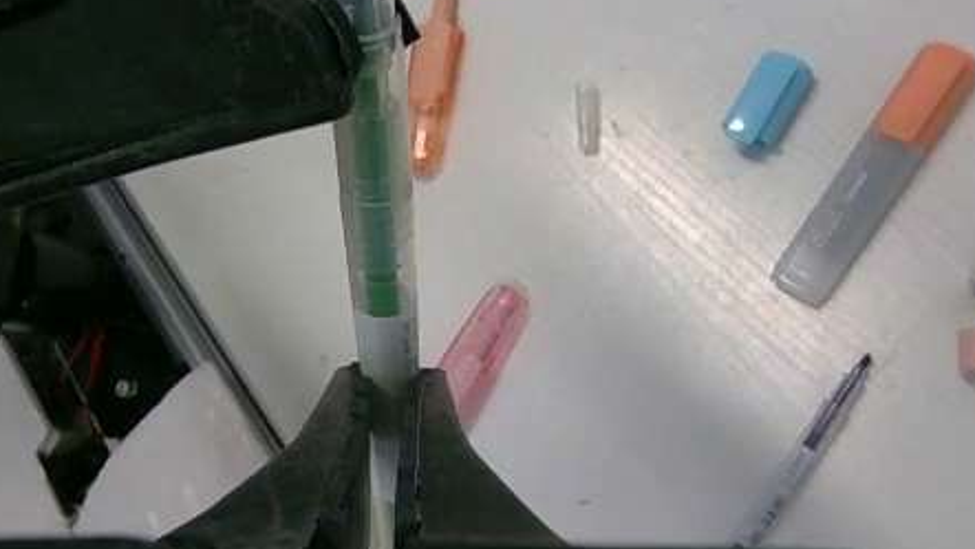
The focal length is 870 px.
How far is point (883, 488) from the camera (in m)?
0.338
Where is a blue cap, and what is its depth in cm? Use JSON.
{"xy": [773, 100], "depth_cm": 37.3}
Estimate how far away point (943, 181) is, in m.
0.349
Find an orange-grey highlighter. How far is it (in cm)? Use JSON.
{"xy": [876, 173], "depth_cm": 35.2}
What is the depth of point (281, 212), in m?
0.508
